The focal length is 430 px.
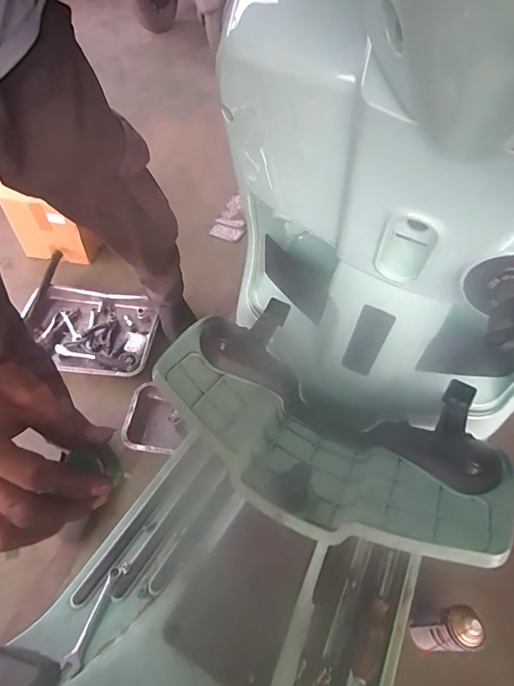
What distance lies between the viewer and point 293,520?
377 millimetres

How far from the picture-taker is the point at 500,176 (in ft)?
0.707

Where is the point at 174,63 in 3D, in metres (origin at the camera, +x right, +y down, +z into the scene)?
(-0.449, -1.520, 2.316)

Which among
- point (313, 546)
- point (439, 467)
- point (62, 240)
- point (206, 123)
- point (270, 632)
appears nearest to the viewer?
point (439, 467)

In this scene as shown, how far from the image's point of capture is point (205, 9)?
6.885 feet

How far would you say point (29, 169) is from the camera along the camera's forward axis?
1.760ft

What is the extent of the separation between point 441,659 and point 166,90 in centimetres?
259.2

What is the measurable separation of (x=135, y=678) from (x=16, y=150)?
615 millimetres

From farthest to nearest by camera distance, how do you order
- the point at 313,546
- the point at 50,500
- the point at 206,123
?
the point at 206,123 → the point at 313,546 → the point at 50,500

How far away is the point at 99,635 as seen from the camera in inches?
20.93

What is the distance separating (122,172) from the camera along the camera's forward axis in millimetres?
615

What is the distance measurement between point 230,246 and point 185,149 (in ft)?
3.240

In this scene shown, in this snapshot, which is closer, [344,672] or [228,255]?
[344,672]

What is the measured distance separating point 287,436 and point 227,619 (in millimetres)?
238

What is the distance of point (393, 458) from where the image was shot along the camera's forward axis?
45.1 centimetres

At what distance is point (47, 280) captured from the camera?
1311mm

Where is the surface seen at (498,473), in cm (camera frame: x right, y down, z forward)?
(24.0, 13.0, 42.4)

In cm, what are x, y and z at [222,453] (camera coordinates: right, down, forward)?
(-3.2, 10.3, 39.5)

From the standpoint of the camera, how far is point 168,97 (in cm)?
227.5

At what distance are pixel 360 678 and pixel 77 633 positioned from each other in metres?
0.352

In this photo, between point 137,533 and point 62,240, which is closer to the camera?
point 137,533

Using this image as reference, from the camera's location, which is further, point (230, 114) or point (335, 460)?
point (335, 460)

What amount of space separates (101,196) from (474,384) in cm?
57.5
